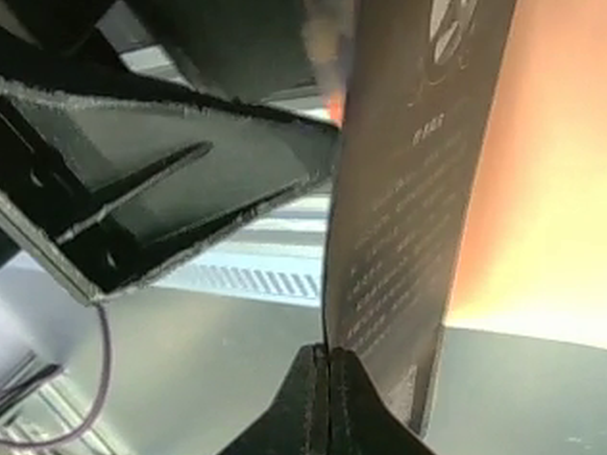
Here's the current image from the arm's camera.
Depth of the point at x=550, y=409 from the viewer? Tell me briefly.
About 37 cm.

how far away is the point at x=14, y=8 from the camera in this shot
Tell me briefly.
It's roughly 23 cm from the lens.

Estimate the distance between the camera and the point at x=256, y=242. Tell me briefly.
I'd estimate 44 cm.

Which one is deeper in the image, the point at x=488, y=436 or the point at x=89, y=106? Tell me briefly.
Probably the point at x=488, y=436.

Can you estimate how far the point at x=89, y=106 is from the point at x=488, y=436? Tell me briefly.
Best guess: 32 cm.

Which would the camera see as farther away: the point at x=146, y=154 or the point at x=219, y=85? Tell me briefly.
I think the point at x=219, y=85.

